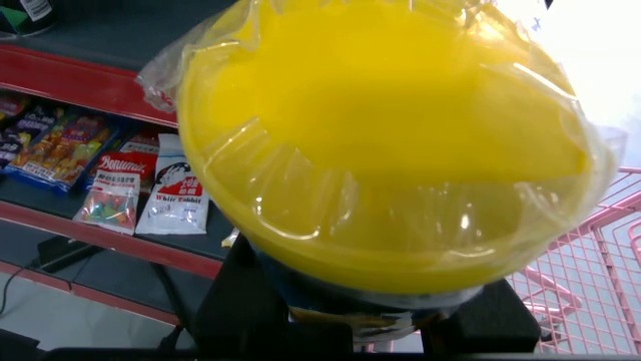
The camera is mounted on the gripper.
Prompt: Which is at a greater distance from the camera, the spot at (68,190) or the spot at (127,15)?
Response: spot at (68,190)

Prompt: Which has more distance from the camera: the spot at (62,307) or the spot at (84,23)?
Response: spot at (62,307)

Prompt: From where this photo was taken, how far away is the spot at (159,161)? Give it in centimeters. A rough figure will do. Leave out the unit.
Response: 68

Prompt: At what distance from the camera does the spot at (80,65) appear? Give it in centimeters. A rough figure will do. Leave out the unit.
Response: 28

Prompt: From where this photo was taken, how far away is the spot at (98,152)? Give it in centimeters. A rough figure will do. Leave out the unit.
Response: 71

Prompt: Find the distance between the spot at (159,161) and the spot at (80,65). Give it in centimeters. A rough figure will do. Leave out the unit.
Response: 43

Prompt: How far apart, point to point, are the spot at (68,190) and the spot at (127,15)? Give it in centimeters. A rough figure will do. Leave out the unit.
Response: 50

